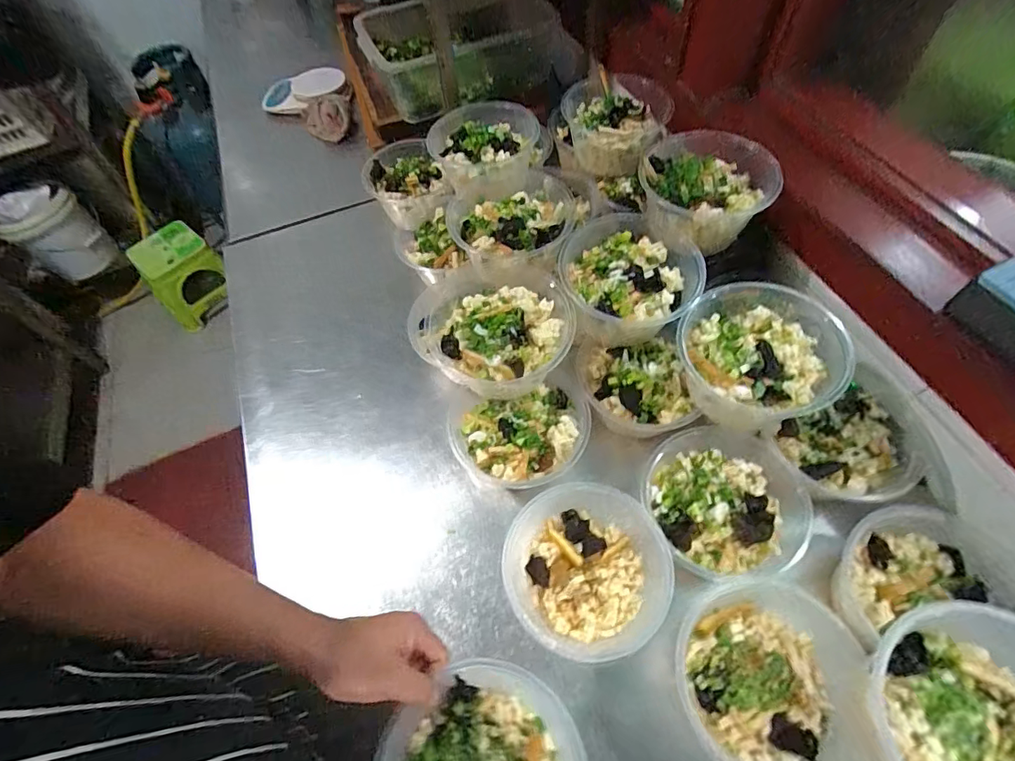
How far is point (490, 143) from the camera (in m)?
0.721
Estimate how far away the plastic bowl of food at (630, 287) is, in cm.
60.3
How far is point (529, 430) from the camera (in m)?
0.573
